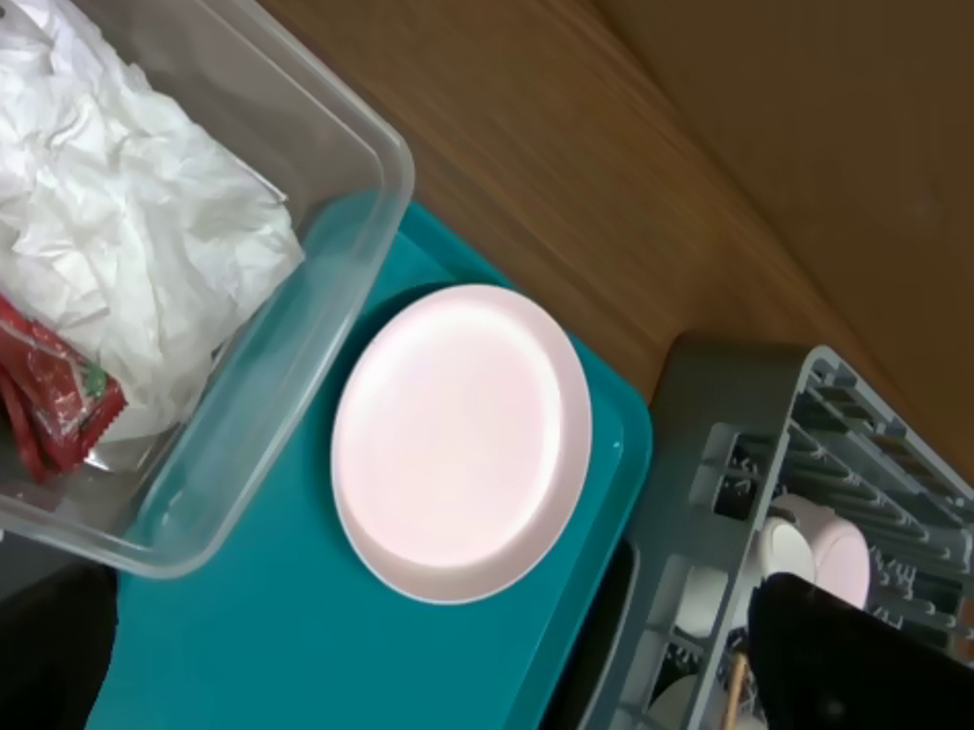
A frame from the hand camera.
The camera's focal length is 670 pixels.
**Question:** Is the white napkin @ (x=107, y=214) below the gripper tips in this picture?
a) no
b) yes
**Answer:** a) no

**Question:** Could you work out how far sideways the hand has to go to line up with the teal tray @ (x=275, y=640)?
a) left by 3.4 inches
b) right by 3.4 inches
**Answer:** a) left by 3.4 inches

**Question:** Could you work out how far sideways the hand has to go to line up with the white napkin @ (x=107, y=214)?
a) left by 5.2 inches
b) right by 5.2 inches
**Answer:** a) left by 5.2 inches

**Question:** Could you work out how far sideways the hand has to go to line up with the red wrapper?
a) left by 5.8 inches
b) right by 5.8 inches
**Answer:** a) left by 5.8 inches

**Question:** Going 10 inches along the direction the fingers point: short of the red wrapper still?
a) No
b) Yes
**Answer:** a) No

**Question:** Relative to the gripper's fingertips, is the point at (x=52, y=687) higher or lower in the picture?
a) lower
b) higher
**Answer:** a) lower

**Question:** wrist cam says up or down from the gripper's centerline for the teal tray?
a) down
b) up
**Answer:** a) down

